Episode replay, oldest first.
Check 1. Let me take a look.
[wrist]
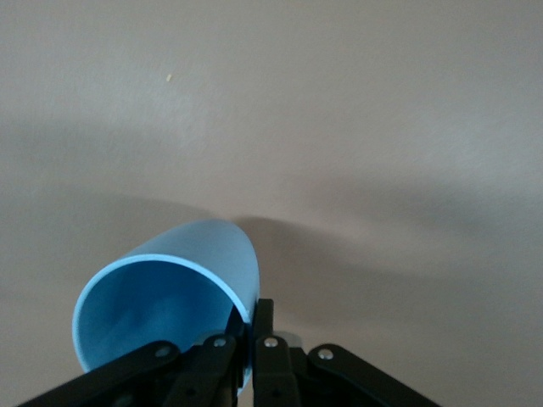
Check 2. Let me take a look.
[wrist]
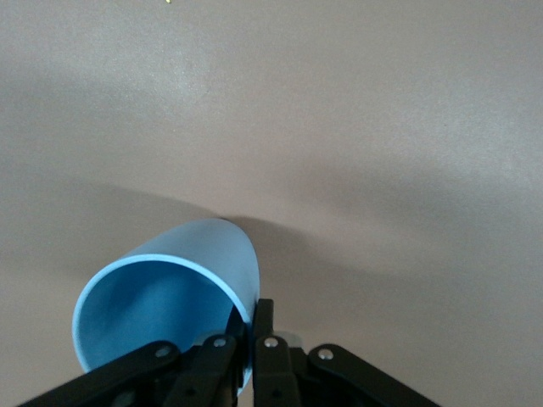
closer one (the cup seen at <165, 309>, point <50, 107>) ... cup seen at <165, 309>
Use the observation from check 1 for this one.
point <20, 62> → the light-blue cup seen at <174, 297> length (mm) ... 227
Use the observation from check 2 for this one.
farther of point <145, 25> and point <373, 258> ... point <373, 258>
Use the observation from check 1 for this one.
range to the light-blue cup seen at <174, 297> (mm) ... 195
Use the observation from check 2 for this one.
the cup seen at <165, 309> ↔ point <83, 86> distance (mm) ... 160
